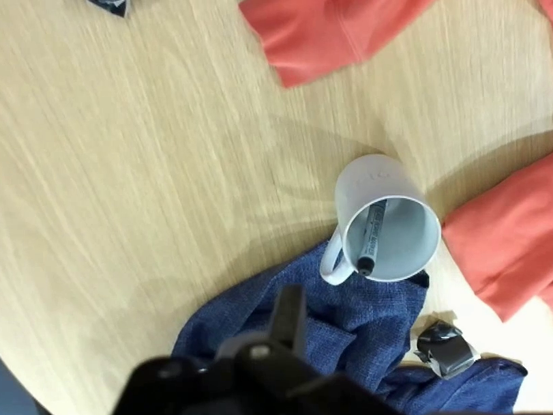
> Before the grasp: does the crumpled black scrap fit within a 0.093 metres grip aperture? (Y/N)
Y
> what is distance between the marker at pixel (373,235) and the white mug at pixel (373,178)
0.052 metres
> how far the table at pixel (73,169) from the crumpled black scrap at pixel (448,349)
0.466 metres
